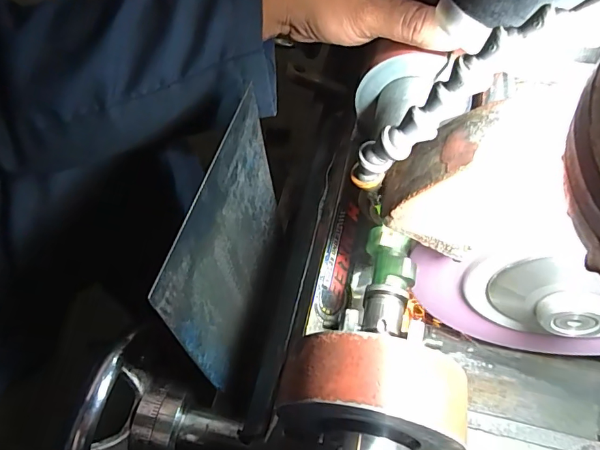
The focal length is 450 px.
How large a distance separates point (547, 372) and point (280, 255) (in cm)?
25.5

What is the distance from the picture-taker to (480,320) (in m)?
0.278

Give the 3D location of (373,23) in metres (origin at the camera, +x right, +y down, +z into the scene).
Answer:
(0.047, -0.131, 0.292)

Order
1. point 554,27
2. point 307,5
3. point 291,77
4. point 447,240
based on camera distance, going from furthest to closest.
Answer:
point 291,77
point 307,5
point 447,240
point 554,27

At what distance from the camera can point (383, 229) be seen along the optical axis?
9.94 inches

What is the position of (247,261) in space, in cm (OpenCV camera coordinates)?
(-4.2, 2.9, 35.9)

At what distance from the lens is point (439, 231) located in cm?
20.4

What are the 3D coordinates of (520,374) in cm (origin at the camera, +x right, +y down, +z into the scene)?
(15.2, 10.3, 31.1)

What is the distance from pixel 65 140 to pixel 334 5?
0.683 ft

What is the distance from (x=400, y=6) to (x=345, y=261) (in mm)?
165

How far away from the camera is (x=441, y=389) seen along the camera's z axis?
17.6cm

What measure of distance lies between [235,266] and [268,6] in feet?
0.599

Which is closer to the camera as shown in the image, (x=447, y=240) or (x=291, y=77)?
(x=447, y=240)

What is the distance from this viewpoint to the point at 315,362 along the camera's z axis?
0.611 feet

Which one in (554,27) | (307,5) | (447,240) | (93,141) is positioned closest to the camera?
(554,27)

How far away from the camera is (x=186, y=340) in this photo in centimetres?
26.8

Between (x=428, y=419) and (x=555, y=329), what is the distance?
0.351 feet

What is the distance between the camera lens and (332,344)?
18.7 centimetres

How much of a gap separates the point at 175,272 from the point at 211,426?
153 mm

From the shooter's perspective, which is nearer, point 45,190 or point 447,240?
point 447,240

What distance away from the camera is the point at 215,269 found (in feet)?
0.971

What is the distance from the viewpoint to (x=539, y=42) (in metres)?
0.152

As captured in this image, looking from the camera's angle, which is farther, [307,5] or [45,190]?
[45,190]
